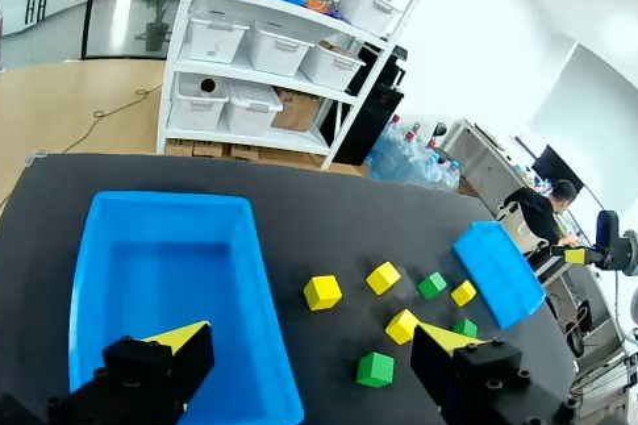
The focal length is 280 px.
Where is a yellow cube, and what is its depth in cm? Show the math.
Position in the image: (322, 292)
Edge pixels: (305, 294), (339, 290)
Apparent size = √((339 − 305)² + (294 − 290)²) = 34 px
Actual size ≈ 4.0 cm
Distance = focal length × actual size ÷ apparent size = 280 × 4.0 ÷ 34 = 32.9 cm
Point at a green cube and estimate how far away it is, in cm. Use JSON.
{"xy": [375, 370], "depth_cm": 26.0}
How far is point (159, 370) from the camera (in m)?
0.060
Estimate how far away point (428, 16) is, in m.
1.677
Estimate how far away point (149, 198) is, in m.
0.243
